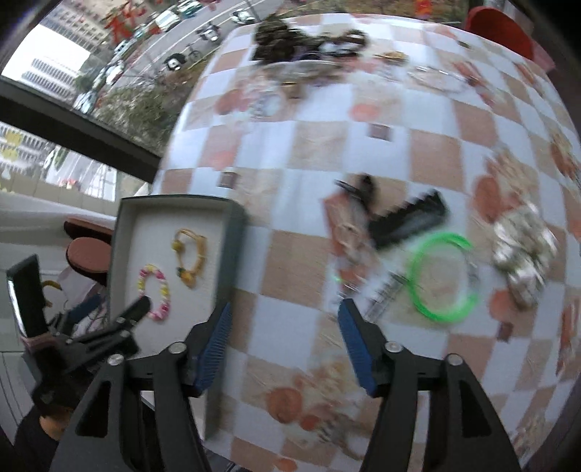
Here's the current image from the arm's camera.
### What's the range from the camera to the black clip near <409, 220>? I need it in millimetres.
174 mm

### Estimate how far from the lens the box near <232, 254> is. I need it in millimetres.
216 mm

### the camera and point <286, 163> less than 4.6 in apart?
Nope

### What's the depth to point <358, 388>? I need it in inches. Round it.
7 in

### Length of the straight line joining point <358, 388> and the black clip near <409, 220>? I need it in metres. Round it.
0.16 m

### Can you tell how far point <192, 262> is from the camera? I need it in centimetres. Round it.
24 cm

